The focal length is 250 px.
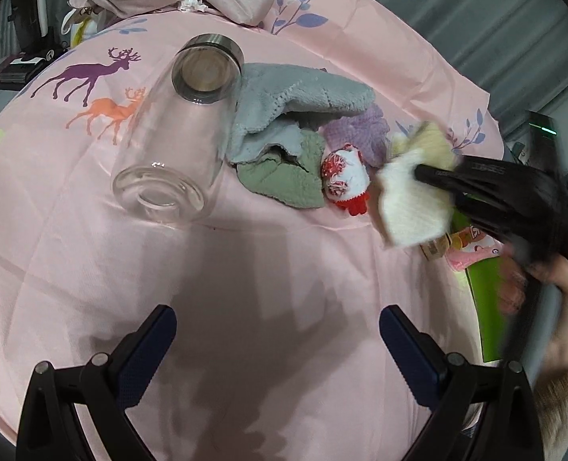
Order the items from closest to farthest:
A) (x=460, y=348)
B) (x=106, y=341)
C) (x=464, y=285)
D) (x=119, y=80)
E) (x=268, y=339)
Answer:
(x=106, y=341) < (x=268, y=339) < (x=119, y=80) < (x=460, y=348) < (x=464, y=285)

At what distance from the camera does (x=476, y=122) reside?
502 mm

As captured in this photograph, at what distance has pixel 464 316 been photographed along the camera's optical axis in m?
0.253

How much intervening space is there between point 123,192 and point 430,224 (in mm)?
239

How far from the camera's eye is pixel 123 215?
0.412 feet

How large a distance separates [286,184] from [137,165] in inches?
4.15

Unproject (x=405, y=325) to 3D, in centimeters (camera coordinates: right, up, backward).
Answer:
(5.1, -4.0, -8.8)

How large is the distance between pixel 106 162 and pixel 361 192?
0.187 meters

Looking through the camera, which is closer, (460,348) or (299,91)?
(299,91)

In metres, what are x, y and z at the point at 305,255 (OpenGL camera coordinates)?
(0.016, -0.018, -0.177)

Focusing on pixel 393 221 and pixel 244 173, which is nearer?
pixel 244 173

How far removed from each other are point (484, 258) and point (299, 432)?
1.010 feet

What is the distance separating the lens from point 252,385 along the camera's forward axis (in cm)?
11.9

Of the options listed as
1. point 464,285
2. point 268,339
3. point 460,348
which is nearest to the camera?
point 268,339

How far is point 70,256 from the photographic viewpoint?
0.098 m

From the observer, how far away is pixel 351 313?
17.2cm

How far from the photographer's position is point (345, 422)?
12.9 cm

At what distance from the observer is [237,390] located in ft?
0.374

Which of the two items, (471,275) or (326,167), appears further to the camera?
(471,275)

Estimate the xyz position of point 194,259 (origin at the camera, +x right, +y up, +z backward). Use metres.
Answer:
(-0.053, -0.017, -0.138)

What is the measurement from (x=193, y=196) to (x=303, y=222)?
0.307 feet

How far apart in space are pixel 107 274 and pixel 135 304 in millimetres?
23

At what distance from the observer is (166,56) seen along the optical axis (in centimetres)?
20.2
